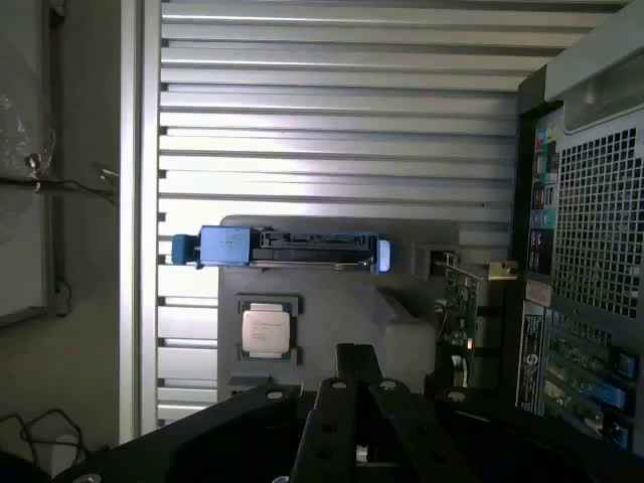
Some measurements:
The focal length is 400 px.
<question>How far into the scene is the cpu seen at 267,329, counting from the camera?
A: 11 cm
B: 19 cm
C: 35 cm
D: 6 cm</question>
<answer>C: 35 cm</answer>
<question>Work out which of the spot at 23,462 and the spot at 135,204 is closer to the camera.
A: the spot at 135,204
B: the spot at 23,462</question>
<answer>A: the spot at 135,204</answer>
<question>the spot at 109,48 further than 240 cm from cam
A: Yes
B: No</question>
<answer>B: No</answer>
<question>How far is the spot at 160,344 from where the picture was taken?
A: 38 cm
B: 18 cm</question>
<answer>A: 38 cm</answer>
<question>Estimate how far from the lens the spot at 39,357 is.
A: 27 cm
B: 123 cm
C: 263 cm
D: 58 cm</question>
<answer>B: 123 cm</answer>
